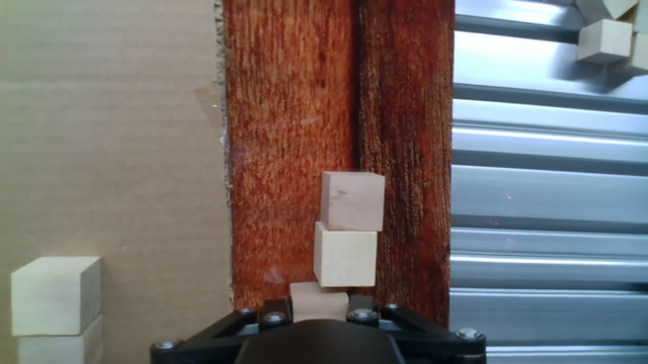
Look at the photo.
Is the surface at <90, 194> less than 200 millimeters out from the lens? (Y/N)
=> N
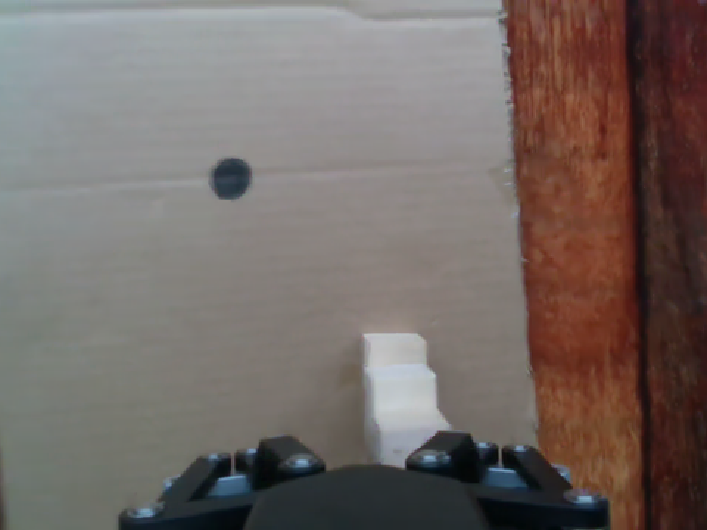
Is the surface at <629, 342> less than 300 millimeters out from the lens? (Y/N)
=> N
